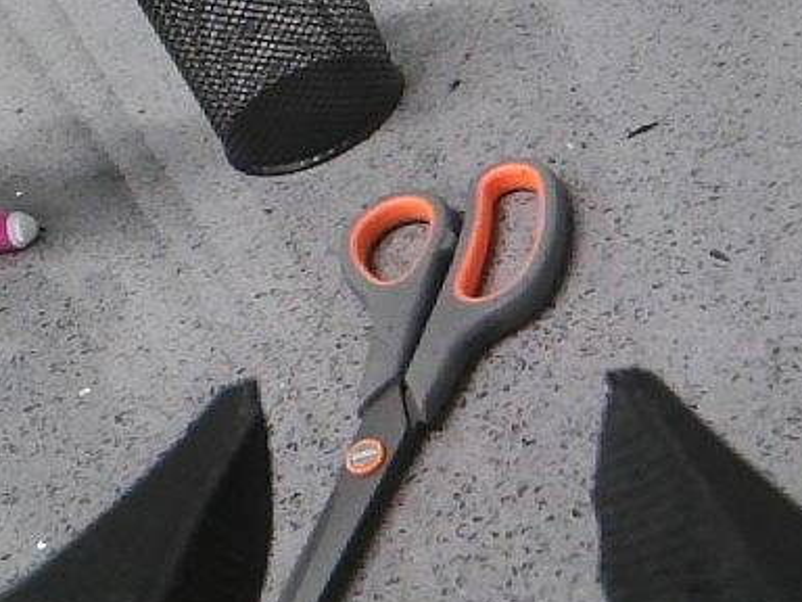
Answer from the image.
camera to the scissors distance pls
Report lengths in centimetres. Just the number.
30.0
